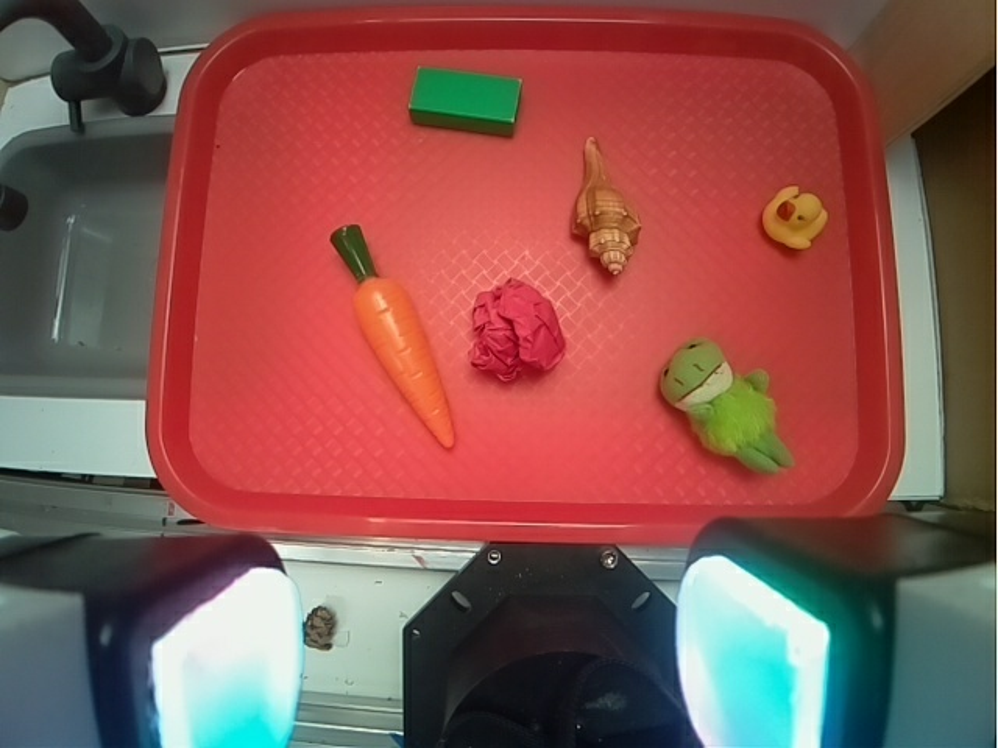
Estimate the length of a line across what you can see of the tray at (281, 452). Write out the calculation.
Actual size ≈ 41.5 cm
Edges: (160, 267), (895, 282)
Apparent size = √((895 - 160)² + (282 - 267)²) = 735 px
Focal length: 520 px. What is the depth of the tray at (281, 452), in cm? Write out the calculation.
Depth = focal length · actual size / apparent size = 520 · 41.5 / 735 = 29.4 cm
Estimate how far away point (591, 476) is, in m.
0.28
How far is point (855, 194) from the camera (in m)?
0.28
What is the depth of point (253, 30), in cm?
30.5
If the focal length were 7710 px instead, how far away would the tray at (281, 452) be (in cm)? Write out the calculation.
Depth = focal length · actual size / apparent size = 7710 · 41.5 / 735 = 435.3 cm
